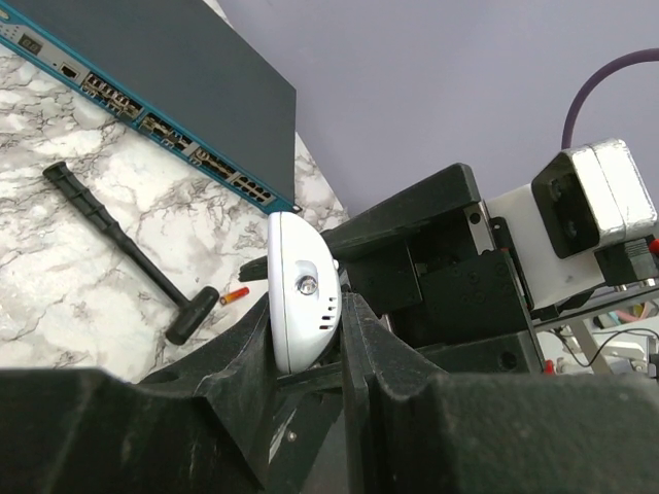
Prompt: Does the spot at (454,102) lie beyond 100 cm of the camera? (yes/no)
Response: No

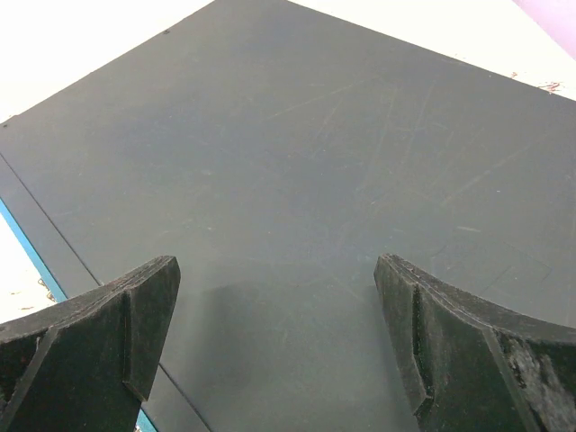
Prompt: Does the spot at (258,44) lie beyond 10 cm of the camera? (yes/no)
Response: Yes

